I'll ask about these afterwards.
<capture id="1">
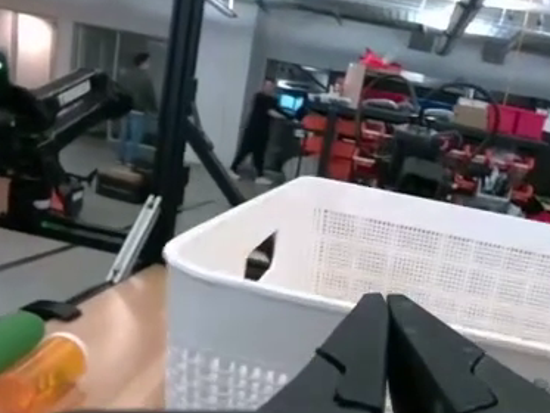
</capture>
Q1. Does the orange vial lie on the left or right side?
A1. left

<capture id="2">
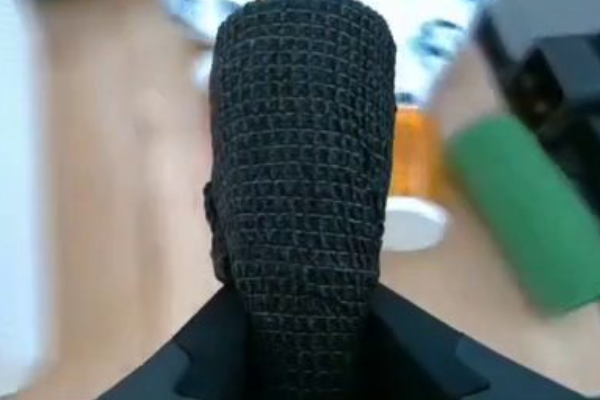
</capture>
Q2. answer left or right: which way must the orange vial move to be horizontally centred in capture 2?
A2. left

